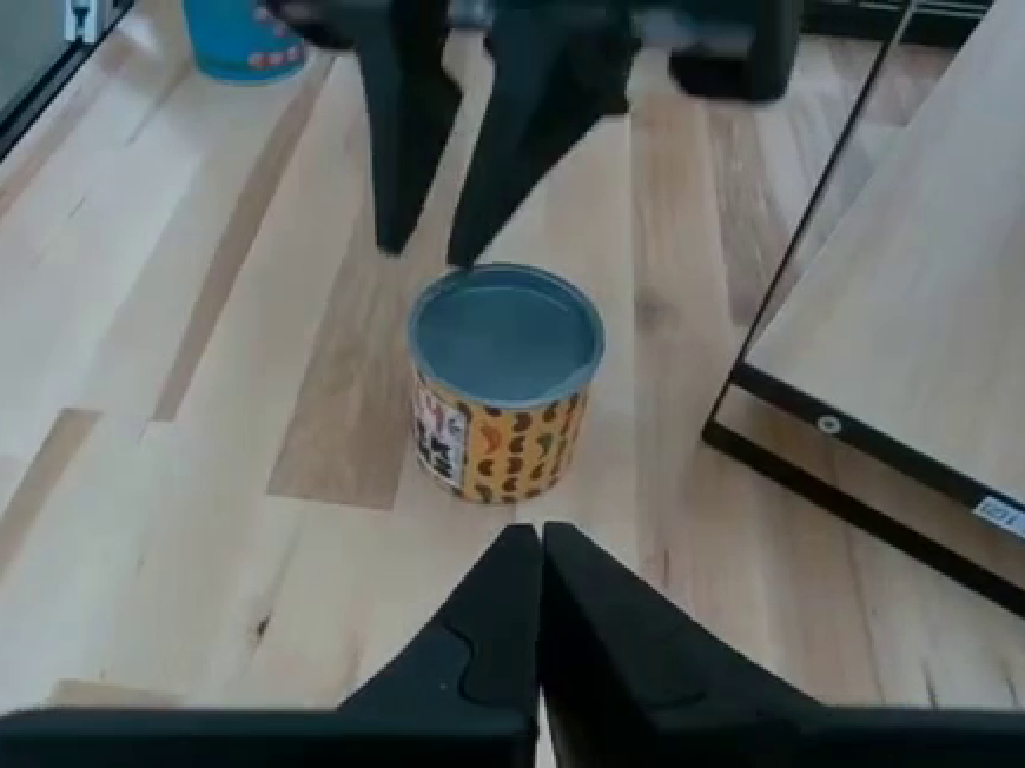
From the image, estimate how long the can near x=510, y=375 really is. Answer in cm. Use a full sentence. Answer: Judging from the image, the can near x=510, y=375 is about 8.4 centimetres long.
Please work out how wide the can near x=510, y=375 is. Answer in cm. Use a full sentence. Answer: To grasp the can near x=510, y=375, the gripper must open about 5.5 centimetres.
Depth of the can near x=510, y=375 from the viewer? Answer in cm. Use a full sentence. Answer: In camera coordinates, the can near x=510, y=375 has a depth of 24.3 centimetres.
